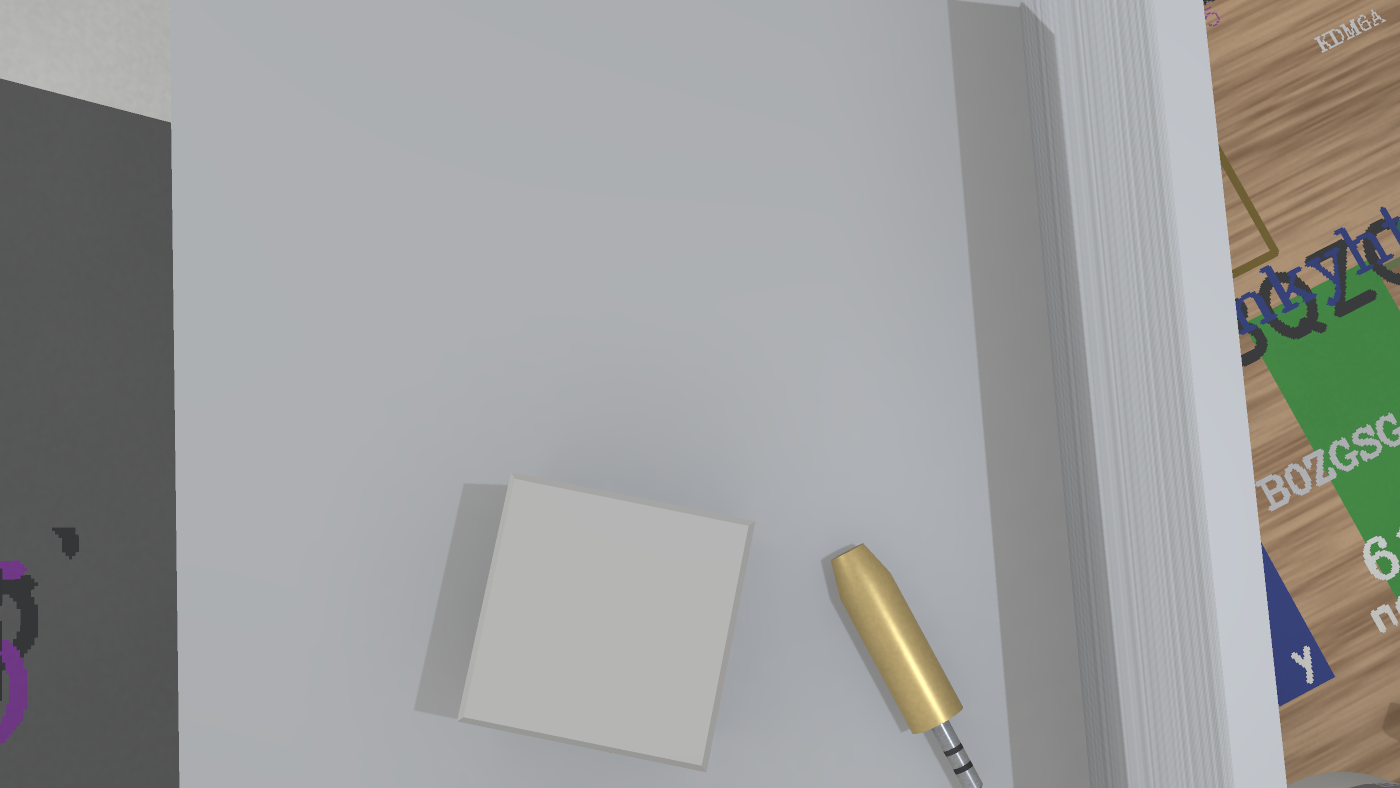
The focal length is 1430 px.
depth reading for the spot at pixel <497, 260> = 271mm
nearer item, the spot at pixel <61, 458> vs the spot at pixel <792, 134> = the spot at pixel <61, 458>
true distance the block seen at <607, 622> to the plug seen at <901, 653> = 59mm
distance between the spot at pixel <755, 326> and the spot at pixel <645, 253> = 25mm
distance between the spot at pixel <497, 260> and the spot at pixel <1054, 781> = 141mm
